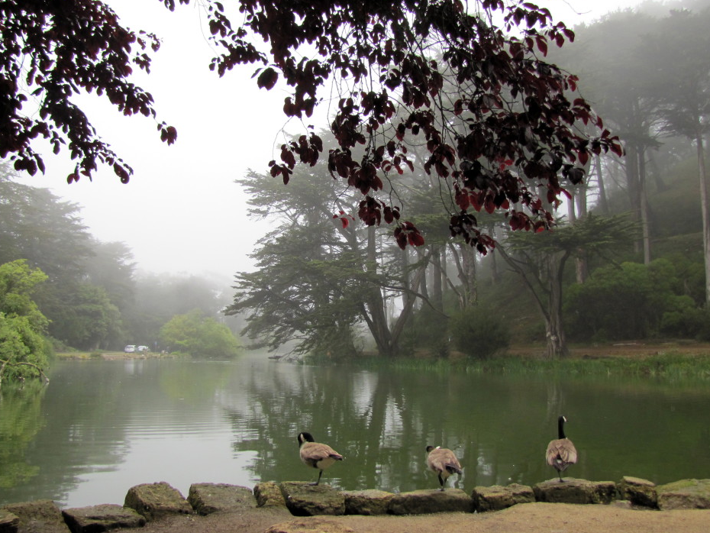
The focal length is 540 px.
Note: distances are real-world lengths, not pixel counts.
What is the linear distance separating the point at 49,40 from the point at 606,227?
57.4 feet

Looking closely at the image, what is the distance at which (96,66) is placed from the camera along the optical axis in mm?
4868

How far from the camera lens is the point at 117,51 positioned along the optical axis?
493cm

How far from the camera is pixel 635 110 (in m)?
30.5

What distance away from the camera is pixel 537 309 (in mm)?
28354

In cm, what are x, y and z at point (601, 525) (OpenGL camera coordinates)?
(182, -191, -393)

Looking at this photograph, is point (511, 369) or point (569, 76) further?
point (511, 369)

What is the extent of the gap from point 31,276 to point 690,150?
50.0 m

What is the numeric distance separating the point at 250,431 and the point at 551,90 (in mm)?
7510

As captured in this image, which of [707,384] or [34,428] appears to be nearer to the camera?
[34,428]

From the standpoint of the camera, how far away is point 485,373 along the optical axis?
781 inches

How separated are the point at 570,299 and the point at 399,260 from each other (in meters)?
9.85

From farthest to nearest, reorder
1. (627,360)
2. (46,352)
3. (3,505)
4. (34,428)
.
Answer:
(46,352)
(627,360)
(34,428)
(3,505)

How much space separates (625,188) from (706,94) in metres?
11.8

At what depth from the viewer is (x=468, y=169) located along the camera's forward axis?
279cm

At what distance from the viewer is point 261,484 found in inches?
196

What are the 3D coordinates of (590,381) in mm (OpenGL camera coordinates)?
(6875, -3358, -15685)

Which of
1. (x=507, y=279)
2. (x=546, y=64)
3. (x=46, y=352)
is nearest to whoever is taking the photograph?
(x=546, y=64)

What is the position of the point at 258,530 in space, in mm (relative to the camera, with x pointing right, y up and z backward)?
(-710, -1943, -3938)

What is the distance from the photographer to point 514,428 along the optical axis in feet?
28.8

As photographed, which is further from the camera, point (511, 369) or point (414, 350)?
point (414, 350)

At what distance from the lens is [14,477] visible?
5.78m

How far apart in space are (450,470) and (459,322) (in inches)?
685
